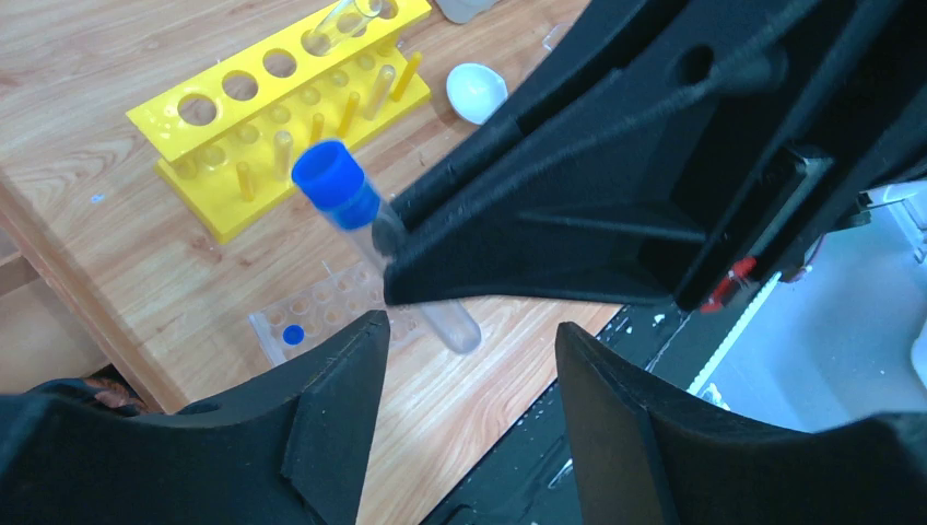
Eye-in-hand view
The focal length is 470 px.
**Question:** I'm aiming for the yellow tube rack @ (230, 191): left or right from here?
**Answer:** left

**Question:** If we only count the gripper's forward direction, how far is the yellow tube rack @ (230, 191) from the fingertips? Give it in inches.
**Answer:** ~7.8 inches

